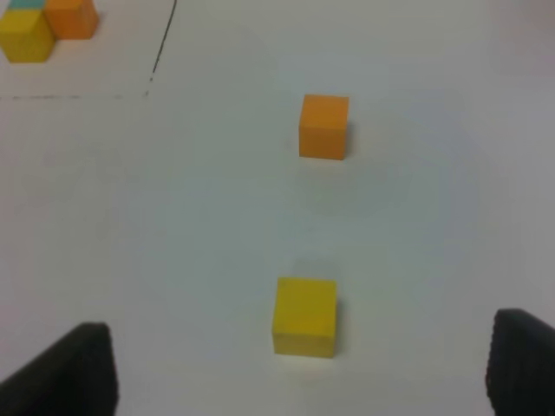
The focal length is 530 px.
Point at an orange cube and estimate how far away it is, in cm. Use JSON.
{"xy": [324, 126], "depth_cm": 37.0}
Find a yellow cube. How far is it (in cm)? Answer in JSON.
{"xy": [304, 316], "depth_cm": 28.8}
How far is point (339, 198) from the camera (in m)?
0.374
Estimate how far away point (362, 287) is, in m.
0.331
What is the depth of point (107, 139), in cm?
41.0
